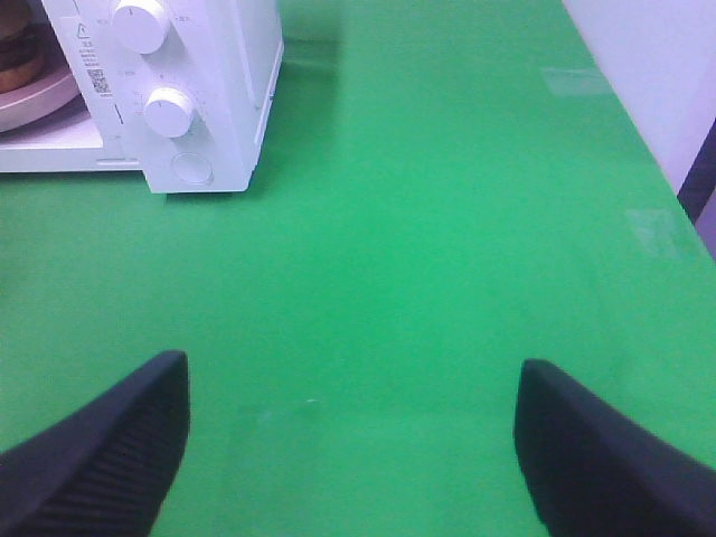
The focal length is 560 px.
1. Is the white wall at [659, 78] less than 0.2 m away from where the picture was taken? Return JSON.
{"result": false}
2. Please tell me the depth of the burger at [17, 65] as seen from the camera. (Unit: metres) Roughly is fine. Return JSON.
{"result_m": 0.59}
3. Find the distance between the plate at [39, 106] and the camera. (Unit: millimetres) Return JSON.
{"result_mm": 535}
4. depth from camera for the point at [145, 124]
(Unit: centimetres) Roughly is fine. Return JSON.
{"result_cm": 47}
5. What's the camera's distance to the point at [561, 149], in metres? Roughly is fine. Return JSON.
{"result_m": 0.57}
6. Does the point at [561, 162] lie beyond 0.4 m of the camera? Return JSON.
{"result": true}
